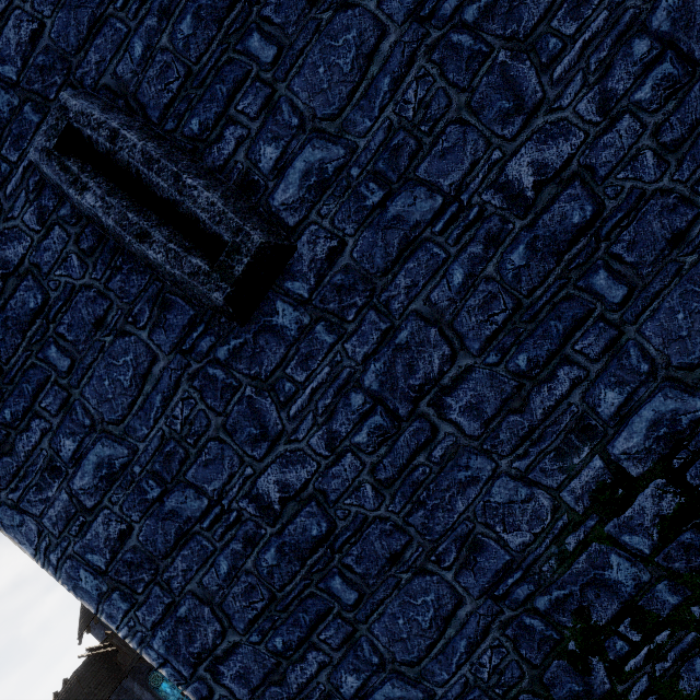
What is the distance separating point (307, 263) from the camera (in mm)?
3119

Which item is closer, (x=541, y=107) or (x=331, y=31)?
(x=541, y=107)

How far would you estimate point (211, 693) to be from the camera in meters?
3.53

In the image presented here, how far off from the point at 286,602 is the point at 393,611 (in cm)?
102

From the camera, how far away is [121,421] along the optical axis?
3471 millimetres

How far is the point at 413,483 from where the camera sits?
10.2ft

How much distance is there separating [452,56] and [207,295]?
284 centimetres

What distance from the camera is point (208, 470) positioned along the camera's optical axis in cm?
338

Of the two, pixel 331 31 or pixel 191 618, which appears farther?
pixel 191 618

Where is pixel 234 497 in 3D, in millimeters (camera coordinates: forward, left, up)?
(3359, 1108, -1412)

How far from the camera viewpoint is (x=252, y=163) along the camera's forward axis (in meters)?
3.13

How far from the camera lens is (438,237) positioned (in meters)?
2.96

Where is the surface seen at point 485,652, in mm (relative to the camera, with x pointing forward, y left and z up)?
(3127, -1207, -2702)

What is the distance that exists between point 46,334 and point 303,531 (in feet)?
10.6

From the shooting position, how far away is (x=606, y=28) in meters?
2.69

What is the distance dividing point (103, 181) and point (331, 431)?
3050mm

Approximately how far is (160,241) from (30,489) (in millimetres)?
3015

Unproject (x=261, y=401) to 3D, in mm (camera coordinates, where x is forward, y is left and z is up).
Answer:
(3260, 820, -484)

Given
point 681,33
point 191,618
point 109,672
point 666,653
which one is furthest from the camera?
point 109,672

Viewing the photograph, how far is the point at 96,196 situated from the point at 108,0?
72.9 inches

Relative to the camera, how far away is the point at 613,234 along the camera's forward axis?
9.10 feet

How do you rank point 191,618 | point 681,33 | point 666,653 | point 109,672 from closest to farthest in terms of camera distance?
point 681,33, point 666,653, point 191,618, point 109,672
